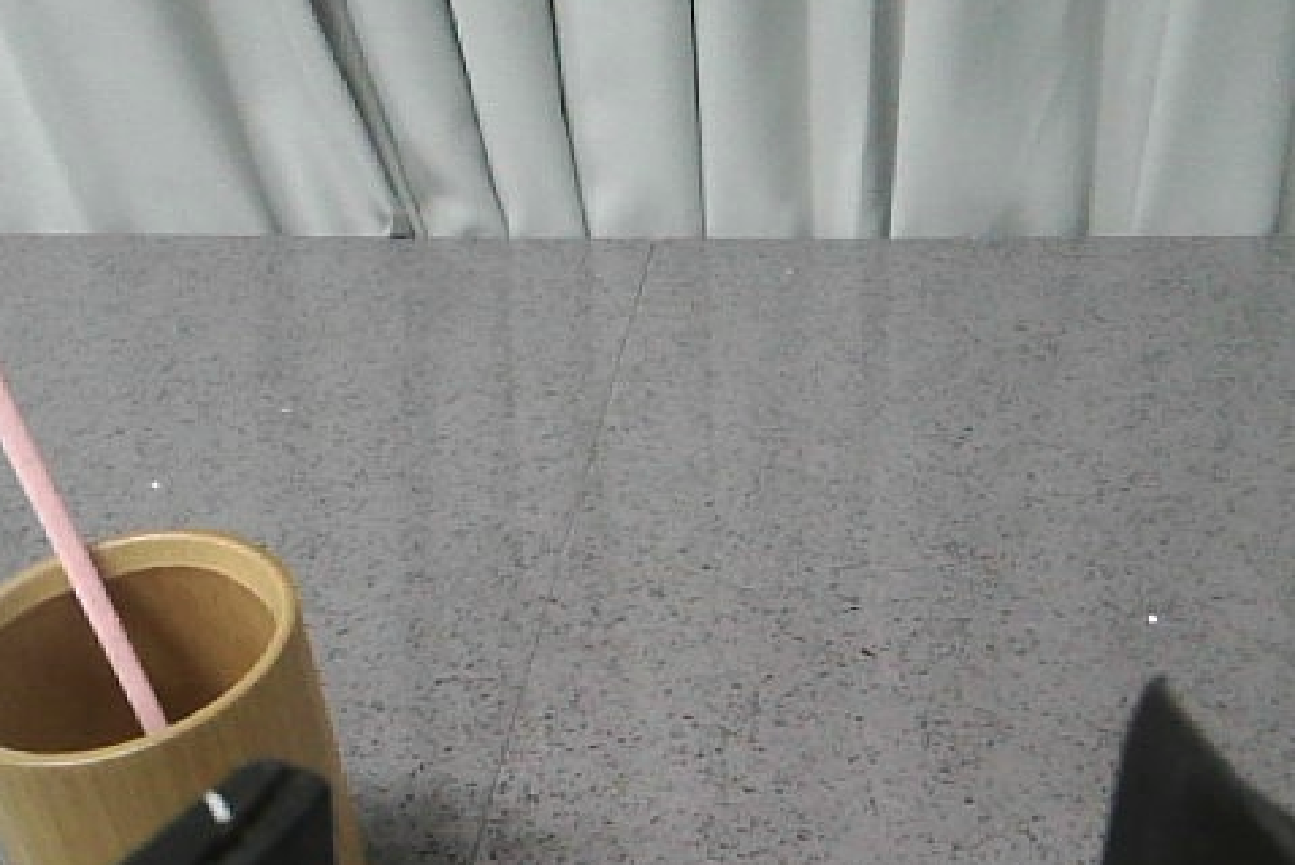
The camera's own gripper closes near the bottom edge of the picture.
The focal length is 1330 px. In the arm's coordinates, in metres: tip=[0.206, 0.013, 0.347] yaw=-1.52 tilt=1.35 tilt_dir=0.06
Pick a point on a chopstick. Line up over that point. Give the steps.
Chopstick: at (31, 473)
Going straight down, the gripper lands: below the picture
Offset right in the picture ~ -0.167 m
Offset up in the picture ~ 0.193 m
Picture right, in the arm's axes = (cos(yaw), sin(yaw)) = (cos(-1.52), sin(-1.52)) = (0.051, -0.999)
Picture up, in the arm's axes = (-sin(yaw), cos(yaw)) = (0.999, 0.051)
Move = offset right * picture right + offset up * picture up = -0.167 * (0.051, -0.999) + 0.193 * (0.999, 0.051) = (0.184, 0.177) m
Target = tip + move = (0.206, 0.013) + (0.184, 0.177) = (0.390, 0.190) m
Length of the move = sqrt(0.184**2 + 0.177**2) = 0.255 m
Lined up already (within 0.02 m)? 0.255 >= 0.02, so no
